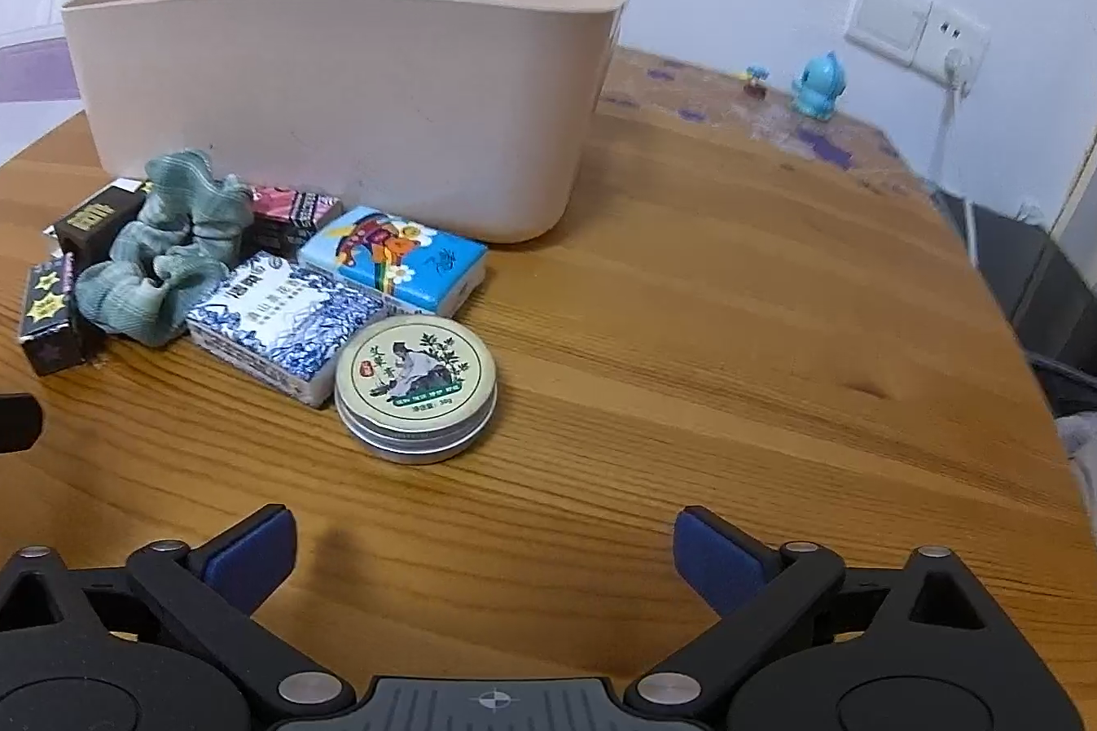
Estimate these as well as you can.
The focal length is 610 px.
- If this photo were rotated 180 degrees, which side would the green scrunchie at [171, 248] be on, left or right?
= right
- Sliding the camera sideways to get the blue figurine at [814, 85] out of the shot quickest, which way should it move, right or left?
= left
